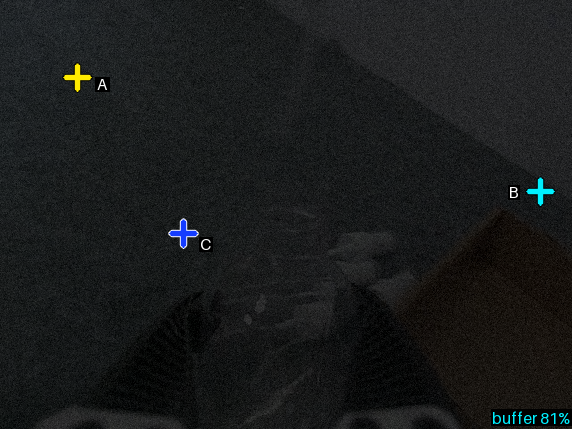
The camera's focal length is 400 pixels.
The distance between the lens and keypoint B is 38 centimetres.
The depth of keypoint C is 28 centimetres.
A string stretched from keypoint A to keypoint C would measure 20 centimetres.
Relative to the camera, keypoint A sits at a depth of 36 centimetres.
